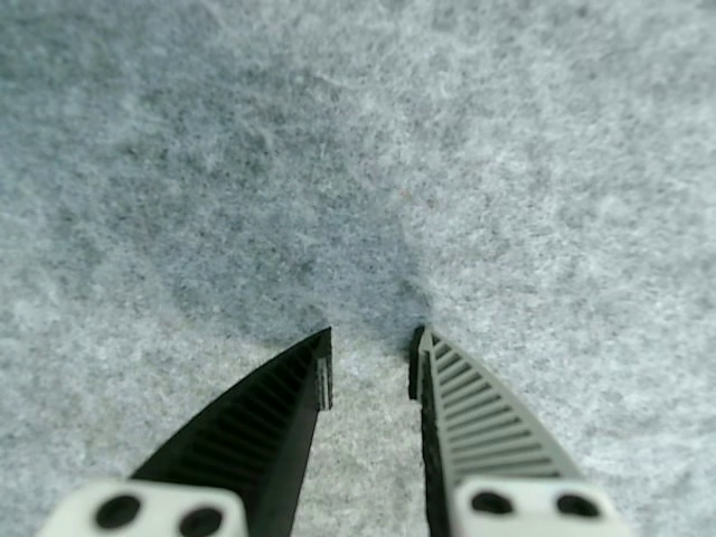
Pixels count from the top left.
How much distance separates the camera from point column 527, row 414, in centimetres? 9.3 cm
Of the two, point column 304, row 186 and point column 676, row 519, which is closest to the camera? point column 304, row 186
Given point column 642, row 385 and point column 483, row 431, return the one farther from the camera. point column 642, row 385
How far does point column 490, row 119 lie from the point of view of this shot, in centimetres? 10.2 cm
At what distance from the camera does point column 217, row 198 appear, in centimetres? 10.9 cm
